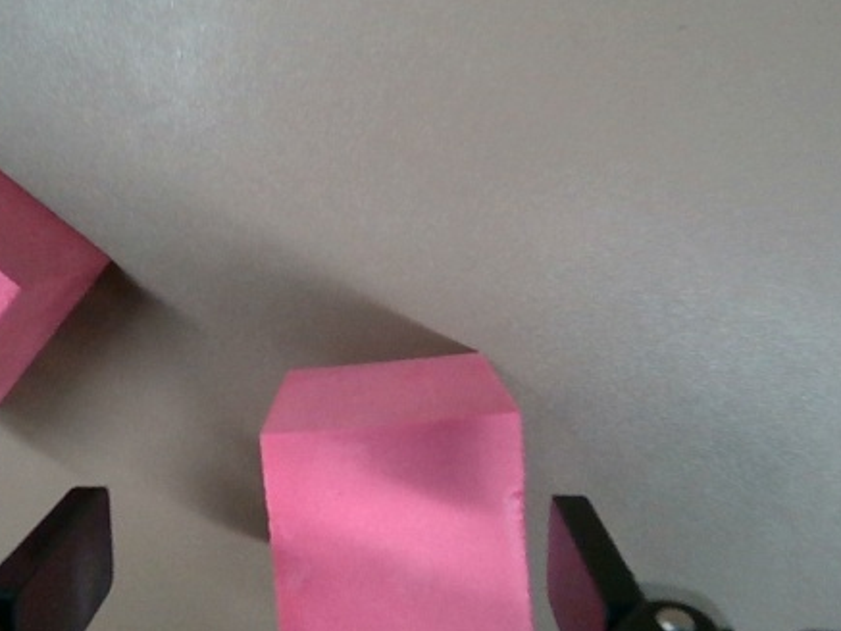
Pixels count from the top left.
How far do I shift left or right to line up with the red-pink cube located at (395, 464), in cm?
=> Looks like 1.4 cm right.
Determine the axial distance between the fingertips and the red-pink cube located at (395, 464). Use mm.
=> The red-pink cube located at (395, 464): 6 mm.
